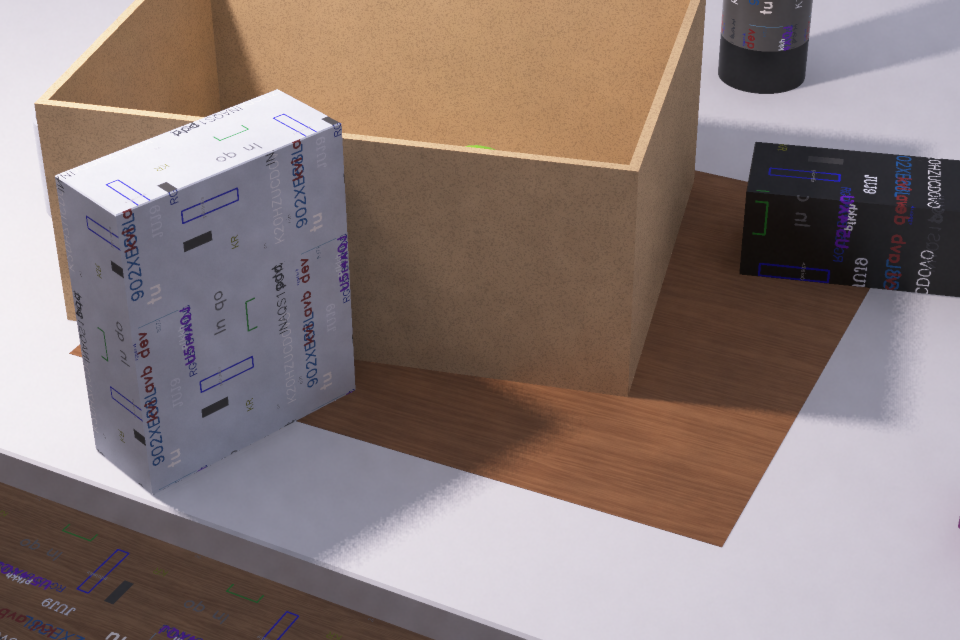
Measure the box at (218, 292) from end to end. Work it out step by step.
Physical size ≈ 21.0 cm
Opposite edges: (193, 122), (242, 447)
Size in pixels = √((242 − 193)² + (447 − 122)²) = 329 px
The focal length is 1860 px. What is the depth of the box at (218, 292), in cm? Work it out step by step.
Distance = focal length × physical size / size in pixels = 1860 × 21.0 / 329 = 118.7 cm
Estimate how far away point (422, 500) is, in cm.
113.9
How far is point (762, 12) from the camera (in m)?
1.556
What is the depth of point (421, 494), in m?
1.144
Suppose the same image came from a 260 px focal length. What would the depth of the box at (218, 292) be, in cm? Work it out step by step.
Distance = focal length × physical size / size in pixels = 260 × 21.0 / 329 = 16.6 cm
